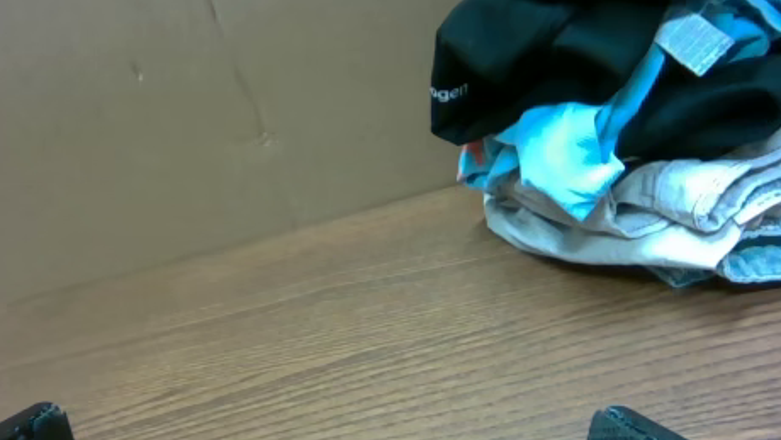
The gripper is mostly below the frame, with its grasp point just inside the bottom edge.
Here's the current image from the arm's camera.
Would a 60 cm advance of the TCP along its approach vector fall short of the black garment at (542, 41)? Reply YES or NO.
NO
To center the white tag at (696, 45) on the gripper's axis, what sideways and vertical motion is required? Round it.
23 cm right, 4 cm up
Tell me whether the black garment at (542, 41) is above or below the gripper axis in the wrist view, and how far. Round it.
4 cm up
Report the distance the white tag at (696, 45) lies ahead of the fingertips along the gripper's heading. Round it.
30 cm
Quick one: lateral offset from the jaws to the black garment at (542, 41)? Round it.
14 cm right
